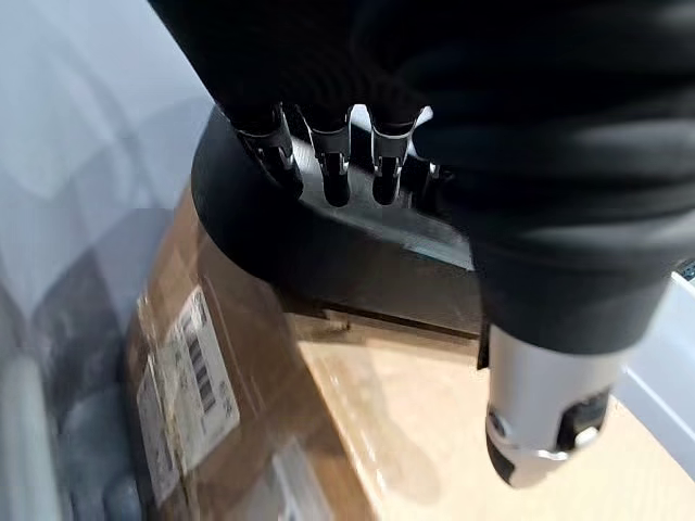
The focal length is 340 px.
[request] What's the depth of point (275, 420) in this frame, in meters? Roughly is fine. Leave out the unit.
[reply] 0.12
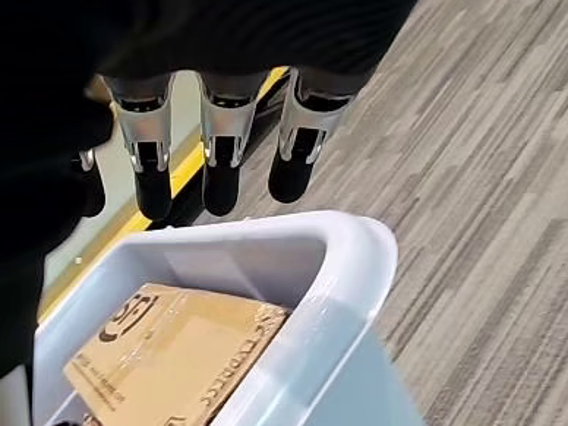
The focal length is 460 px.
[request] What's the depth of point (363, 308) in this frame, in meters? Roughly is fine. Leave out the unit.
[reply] 0.17
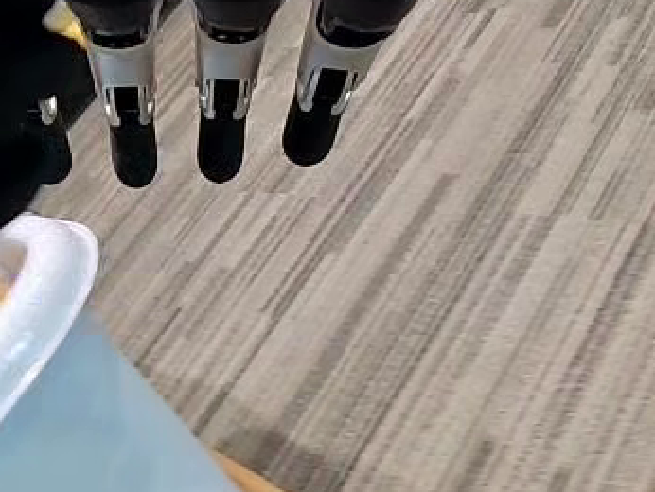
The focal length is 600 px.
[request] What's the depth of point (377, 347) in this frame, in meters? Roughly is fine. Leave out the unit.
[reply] 0.70
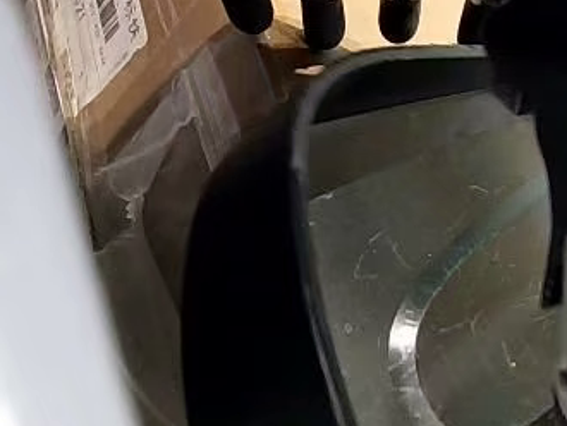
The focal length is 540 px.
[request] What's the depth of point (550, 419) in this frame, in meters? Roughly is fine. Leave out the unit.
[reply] 0.16
